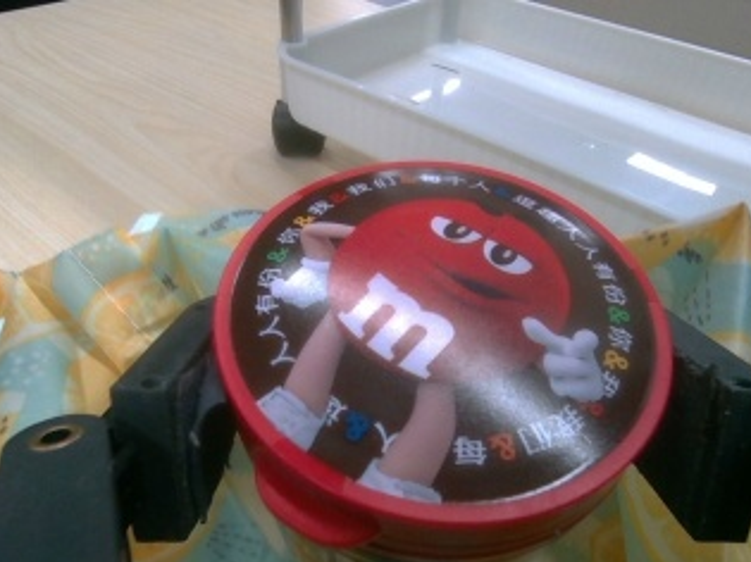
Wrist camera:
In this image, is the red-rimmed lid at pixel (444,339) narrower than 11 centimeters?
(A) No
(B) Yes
B
